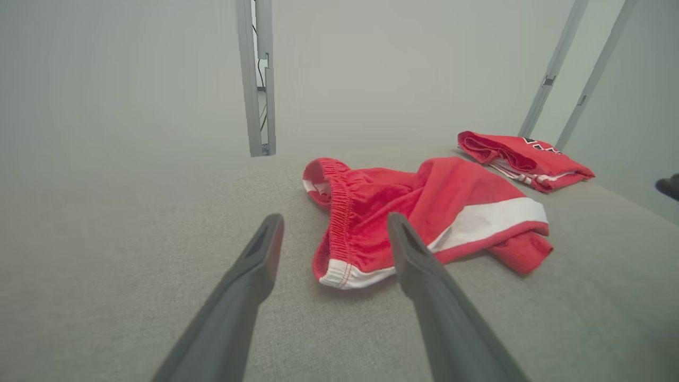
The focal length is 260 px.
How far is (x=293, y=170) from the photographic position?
1.258 ft

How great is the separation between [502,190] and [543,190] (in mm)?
156

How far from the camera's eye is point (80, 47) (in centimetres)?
44.8

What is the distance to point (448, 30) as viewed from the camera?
2.284ft

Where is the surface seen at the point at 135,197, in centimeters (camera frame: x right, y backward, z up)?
(-24.1, -30.5, -1.4)

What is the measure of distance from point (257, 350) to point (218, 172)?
26.8cm

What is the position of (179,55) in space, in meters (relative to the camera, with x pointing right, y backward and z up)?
(-0.320, -0.517, 0.261)

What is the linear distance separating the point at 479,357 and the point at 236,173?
36.6cm

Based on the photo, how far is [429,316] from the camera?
0.220 feet

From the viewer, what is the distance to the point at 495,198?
283 millimetres

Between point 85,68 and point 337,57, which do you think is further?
point 337,57

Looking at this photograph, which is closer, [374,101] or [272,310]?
[272,310]

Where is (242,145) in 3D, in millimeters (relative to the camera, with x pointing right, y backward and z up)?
(-242, -662, 99)

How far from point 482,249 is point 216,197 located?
298 millimetres

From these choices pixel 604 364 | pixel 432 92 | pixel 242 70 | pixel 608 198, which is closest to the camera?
pixel 604 364

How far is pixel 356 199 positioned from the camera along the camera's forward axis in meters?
0.23

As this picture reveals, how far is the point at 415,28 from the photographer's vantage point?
2.185 feet

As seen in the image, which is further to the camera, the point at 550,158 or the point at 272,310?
the point at 550,158

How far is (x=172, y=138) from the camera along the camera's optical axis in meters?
0.59

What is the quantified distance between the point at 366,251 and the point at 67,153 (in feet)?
2.23

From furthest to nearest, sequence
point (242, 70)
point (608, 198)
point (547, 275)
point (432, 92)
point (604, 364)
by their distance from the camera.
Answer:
point (432, 92), point (242, 70), point (608, 198), point (547, 275), point (604, 364)

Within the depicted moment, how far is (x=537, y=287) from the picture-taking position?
0.23 m

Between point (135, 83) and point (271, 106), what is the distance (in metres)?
0.28
